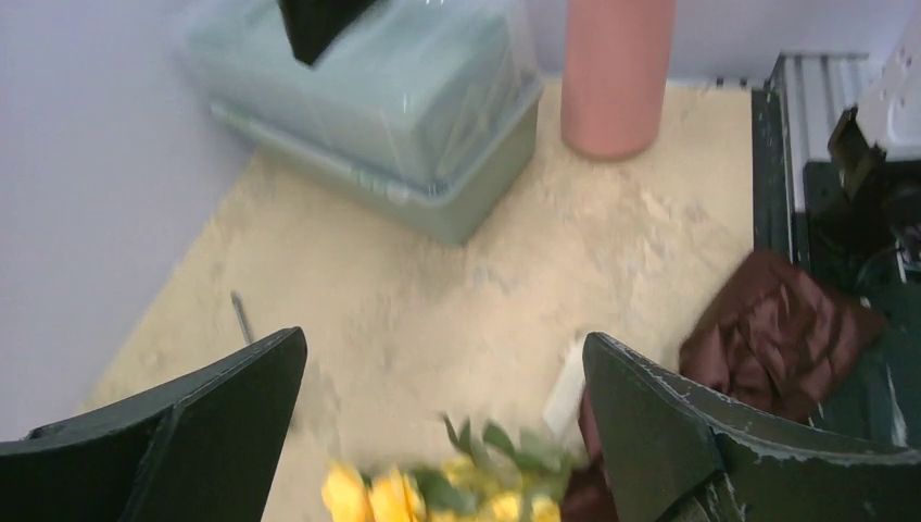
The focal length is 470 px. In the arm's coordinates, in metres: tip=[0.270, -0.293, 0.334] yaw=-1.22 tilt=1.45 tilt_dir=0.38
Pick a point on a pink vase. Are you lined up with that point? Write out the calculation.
Pink vase: pixel (618, 29)
Going straight down, the gripper lands at: (532, 491)
Error right in the picture ≈ 0.128 m
Error up in the picture ≈ 0.384 m
Picture right, in the arm's axes = (cos(yaw), sin(yaw)) = (cos(-1.22), sin(-1.22)) = (0.344, -0.939)
Picture up, in the arm's axes = (-sin(yaw), cos(yaw)) = (0.939, 0.344)
Move = error right × picture right + error up × picture up = 0.128 × (0.344, -0.939) + 0.384 × (0.939, 0.344) = (0.405, 0.012) m
Goal = tip + move = (0.270, -0.293) + (0.405, 0.012) = (0.675, -0.281) m
Distance to move = √(0.405² + 0.012²) = 0.405 m
Lined up (within 0.02 m)? 0.405 ≥ 0.02, so no
